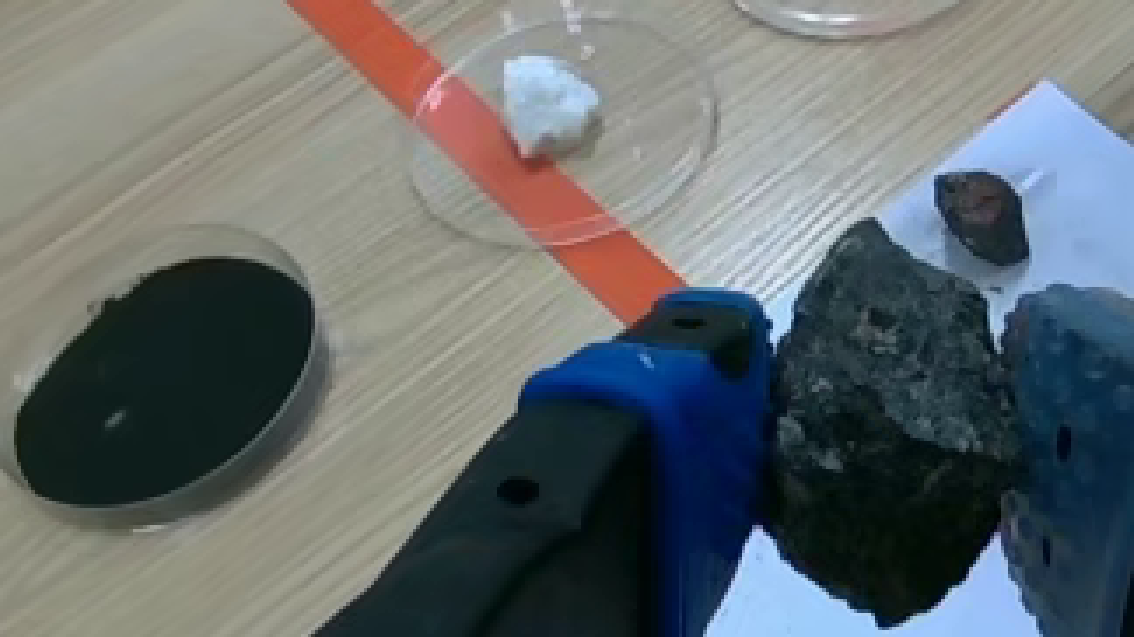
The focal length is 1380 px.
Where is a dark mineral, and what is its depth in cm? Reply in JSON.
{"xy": [862, 393], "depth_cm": 11.5}
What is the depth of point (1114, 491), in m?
0.11
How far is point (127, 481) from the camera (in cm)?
34.4
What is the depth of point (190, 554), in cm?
33.4
